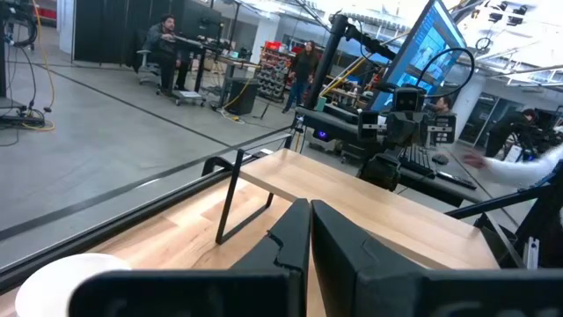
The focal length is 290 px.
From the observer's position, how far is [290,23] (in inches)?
157.45

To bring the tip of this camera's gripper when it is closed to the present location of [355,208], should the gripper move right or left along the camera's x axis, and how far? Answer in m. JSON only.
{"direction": "right", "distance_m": 0.108}

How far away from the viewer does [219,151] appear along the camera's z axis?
2621 mm

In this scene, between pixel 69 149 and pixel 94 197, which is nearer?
pixel 94 197

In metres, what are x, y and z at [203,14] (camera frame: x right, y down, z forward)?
(-1.074, -1.967, 3.788)

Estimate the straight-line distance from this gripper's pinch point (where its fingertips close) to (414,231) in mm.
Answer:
404

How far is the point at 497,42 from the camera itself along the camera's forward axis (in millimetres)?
3638

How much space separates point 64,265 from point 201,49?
3812 millimetres

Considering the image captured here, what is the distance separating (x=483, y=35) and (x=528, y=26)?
459 millimetres

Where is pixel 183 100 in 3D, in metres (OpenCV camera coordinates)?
(-1.281, -0.774, 3.623)

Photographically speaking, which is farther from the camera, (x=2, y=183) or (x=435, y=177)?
(x=2, y=183)

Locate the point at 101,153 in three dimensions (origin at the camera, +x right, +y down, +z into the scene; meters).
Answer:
(-1.377, -0.060, 2.135)

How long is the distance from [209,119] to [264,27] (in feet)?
5.654

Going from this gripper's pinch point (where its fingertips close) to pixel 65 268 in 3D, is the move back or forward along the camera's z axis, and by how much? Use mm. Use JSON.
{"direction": "forward", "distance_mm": 163}

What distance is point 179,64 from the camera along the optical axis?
3.759 meters

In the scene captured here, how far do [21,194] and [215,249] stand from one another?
5.672 feet

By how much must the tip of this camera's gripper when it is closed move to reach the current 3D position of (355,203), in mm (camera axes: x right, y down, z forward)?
(111, 52, 372)

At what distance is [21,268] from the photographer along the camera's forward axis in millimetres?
340

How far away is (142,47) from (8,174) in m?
2.807

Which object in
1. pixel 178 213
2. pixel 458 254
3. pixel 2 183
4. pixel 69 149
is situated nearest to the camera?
pixel 458 254

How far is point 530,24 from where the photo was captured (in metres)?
3.472

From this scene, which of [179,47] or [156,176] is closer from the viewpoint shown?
[156,176]

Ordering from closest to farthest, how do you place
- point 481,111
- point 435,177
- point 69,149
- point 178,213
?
point 178,213
point 435,177
point 69,149
point 481,111

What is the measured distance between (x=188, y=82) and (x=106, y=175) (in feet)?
8.110

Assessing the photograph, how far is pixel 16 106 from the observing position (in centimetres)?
221.9

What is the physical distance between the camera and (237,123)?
337.2cm

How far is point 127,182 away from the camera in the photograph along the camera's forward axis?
1902mm
